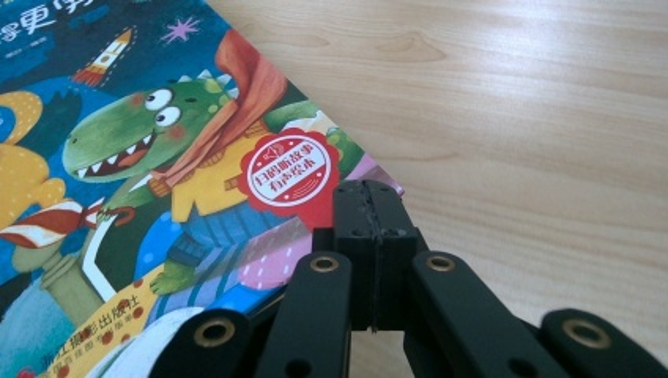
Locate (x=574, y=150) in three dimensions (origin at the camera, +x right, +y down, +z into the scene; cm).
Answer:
(10.2, -1.6, 14.4)

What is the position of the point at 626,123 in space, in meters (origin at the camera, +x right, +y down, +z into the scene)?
(0.127, -0.028, 0.147)

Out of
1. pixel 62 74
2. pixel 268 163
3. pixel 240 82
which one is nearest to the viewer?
pixel 268 163

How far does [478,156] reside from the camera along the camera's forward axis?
14.9 cm

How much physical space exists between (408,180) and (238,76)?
8.9 centimetres

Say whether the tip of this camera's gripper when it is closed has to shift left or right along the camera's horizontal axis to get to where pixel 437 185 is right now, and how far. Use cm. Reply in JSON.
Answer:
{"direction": "right", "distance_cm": 3.5}

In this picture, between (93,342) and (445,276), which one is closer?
(445,276)

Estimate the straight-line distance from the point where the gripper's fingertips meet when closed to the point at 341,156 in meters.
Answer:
0.02

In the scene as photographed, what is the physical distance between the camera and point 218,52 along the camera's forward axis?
0.549ft

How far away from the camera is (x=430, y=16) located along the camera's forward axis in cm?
20.1

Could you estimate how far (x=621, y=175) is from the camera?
135mm

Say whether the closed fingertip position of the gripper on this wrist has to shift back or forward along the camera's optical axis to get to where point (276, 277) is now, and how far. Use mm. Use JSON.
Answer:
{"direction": "back", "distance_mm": 22}

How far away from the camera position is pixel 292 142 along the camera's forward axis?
4.73 inches

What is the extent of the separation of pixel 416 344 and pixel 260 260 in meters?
0.04

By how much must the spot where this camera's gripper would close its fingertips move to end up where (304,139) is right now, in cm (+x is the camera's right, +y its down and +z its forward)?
(-1.9, -2.4, 0.9)

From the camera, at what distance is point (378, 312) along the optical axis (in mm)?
77

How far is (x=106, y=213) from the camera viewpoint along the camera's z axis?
0.356ft

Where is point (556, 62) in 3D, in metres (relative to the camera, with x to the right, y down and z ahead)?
(0.112, -0.063, 0.170)

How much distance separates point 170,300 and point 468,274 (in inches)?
2.89

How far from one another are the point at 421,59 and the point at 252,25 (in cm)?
11.1

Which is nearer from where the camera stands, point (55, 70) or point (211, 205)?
point (211, 205)

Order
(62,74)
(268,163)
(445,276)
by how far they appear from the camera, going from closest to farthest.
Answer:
(445,276), (268,163), (62,74)

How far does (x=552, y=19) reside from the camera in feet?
0.61

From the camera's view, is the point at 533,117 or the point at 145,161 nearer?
the point at 145,161

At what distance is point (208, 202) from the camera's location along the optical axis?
0.10 meters

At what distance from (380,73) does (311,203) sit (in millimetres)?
110

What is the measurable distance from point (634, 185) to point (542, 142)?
3.6 cm
